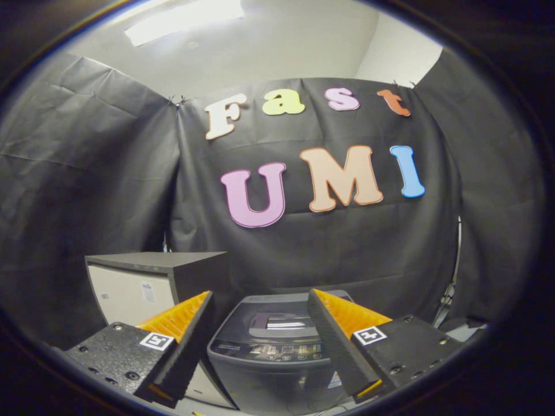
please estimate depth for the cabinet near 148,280 About 10.1 in.
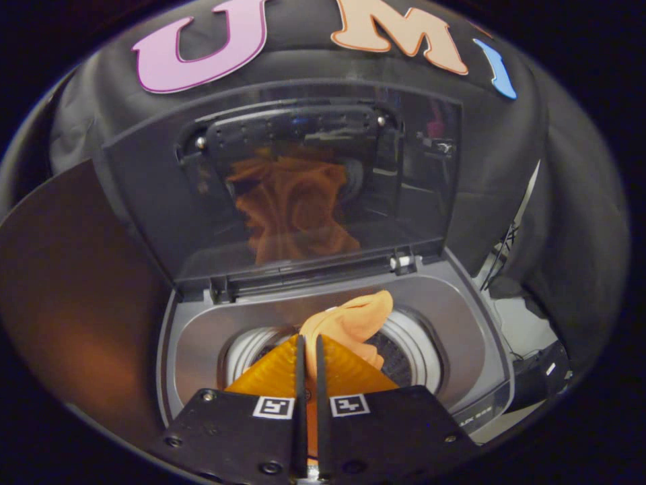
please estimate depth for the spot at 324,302 About 8.0 in.
